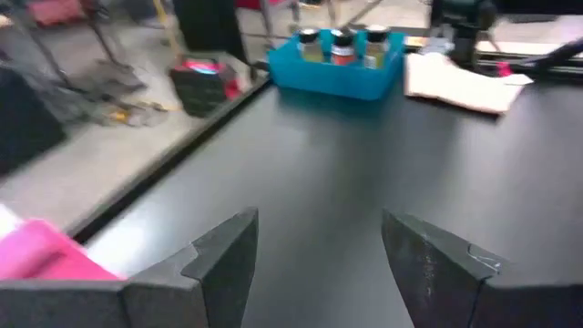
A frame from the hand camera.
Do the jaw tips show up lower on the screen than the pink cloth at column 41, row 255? No.
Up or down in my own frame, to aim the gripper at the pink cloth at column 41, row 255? To aim directly at the pink cloth at column 41, row 255, the end effector must shift, in its own frame, down.
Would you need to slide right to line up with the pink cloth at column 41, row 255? no
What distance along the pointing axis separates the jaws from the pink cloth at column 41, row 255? The axial distance from the jaws to the pink cloth at column 41, row 255 is 200 mm.
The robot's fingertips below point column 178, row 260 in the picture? No.
